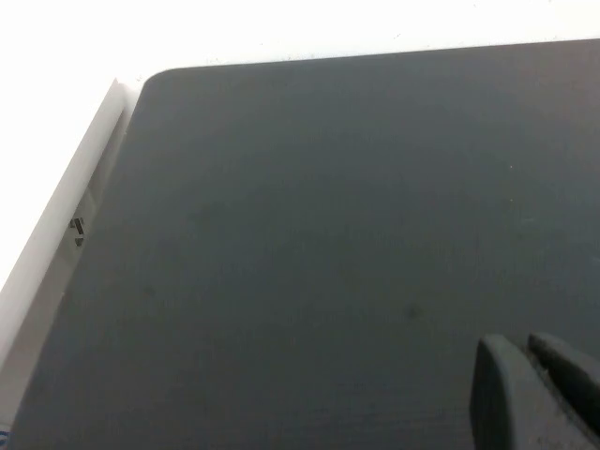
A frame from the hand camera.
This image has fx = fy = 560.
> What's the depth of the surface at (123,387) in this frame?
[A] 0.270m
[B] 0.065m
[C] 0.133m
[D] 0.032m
[A] 0.270m
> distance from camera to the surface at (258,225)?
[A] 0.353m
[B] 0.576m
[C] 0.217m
[A] 0.353m
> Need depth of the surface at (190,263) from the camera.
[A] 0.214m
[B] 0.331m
[B] 0.331m
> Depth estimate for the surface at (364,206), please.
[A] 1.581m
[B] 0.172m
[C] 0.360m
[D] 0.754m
[C] 0.360m
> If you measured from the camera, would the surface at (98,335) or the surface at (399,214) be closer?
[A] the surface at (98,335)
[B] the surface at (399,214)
[A] the surface at (98,335)
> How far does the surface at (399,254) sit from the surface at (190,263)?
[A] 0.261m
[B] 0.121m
[B] 0.121m
